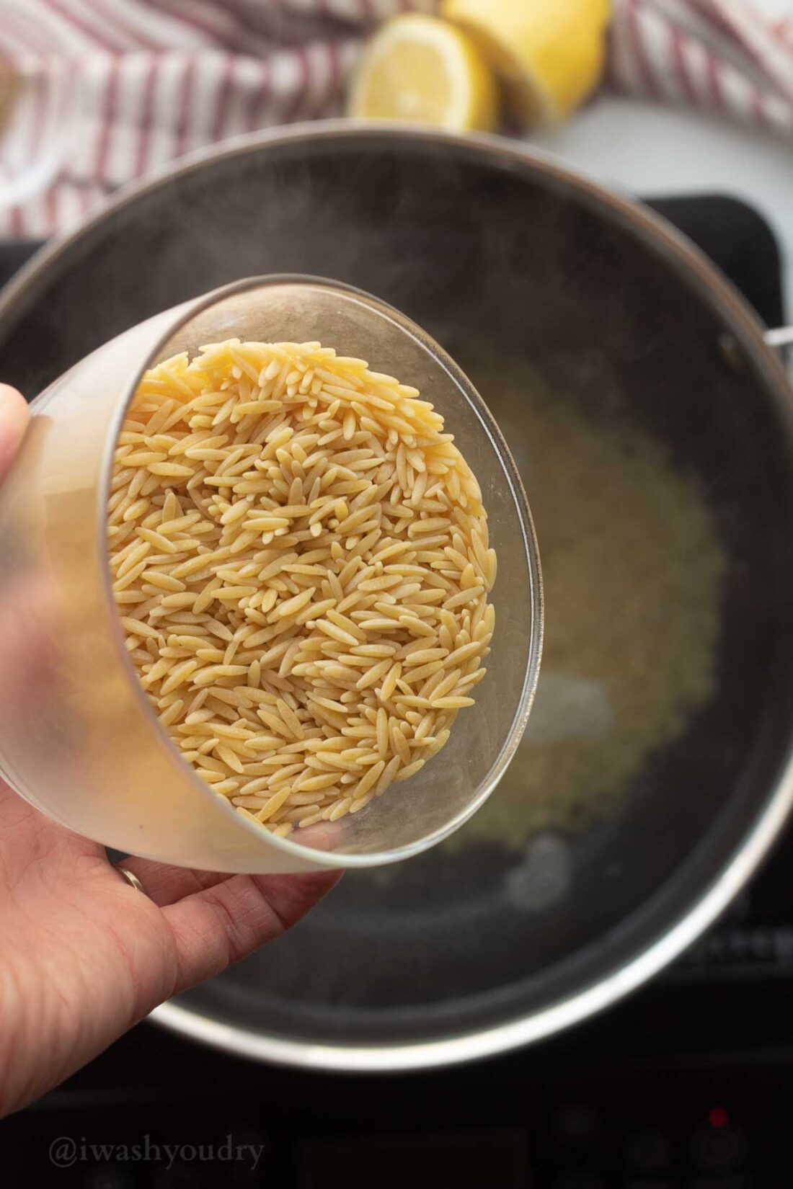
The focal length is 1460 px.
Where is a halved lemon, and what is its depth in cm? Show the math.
Position in the image: (424, 76)
Edge pixels: (360, 63), (496, 91)
Size in pixels = sqrt((496 - 360)**2 + (91 - 63)**2) = 139 px
True size ~ 5.8 cm
Distance from the camera = focal length * true size / size in pixels = 1460 * 5.8 / 139 = 60.9 cm
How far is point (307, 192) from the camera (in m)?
0.516
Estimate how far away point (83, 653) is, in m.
0.354
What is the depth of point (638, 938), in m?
0.539
